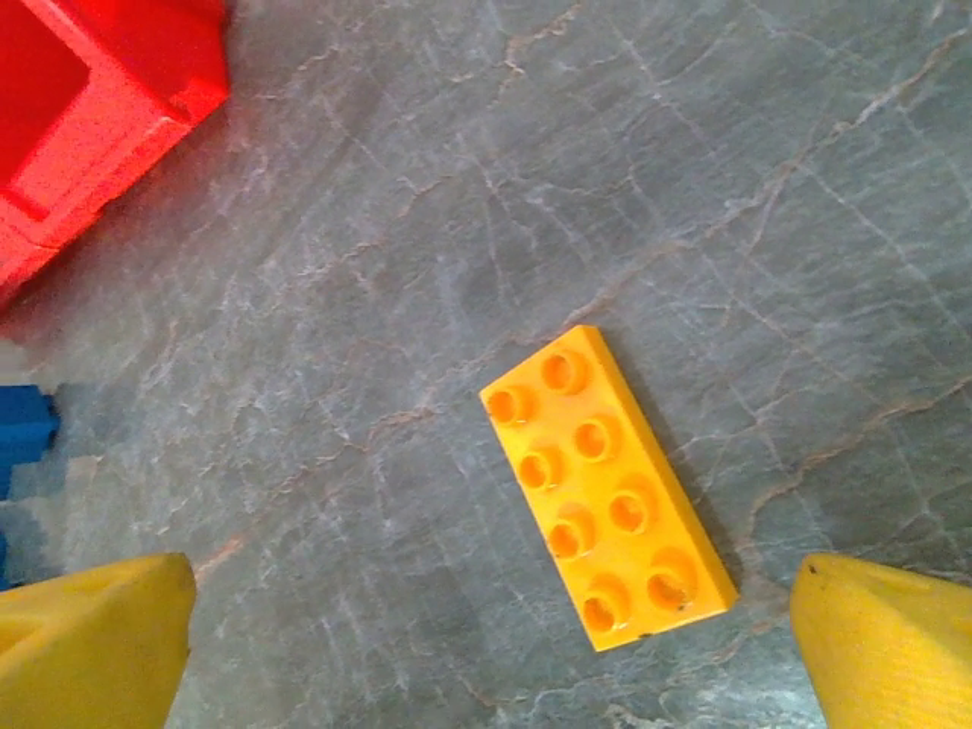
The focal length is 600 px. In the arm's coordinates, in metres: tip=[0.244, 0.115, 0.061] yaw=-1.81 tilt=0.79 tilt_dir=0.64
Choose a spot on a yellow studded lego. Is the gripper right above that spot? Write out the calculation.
Yellow studded lego: pixel (643, 573)
Going straight down, the gripper lands at: (602, 532)
Error right in the picture ≈ 0.007 m
Error up in the picture ≈ -0.008 m
Picture right, in the arm's axes = (cos(yaw), sin(yaw)) = (cos(-1.81), sin(-1.81)) = (-0.237, -0.972)
Picture up, in the arm's axes = (-sin(yaw), cos(yaw)) = (0.972, -0.237)
Move = error right × picture right + error up × picture up = 0.007 × (-0.237, -0.972) + (-0.008) × (0.972, -0.237) = (-0.009, -0.005) m
Goal = tip + move = (0.244, 0.115) + (-0.009, -0.005) = (0.235, 0.110) m
Distance to move = √((-0.009)² + (-0.005)²) = 0.010 m
Lined up (within 0.02 m)? 0.010 < 0.02, so yes
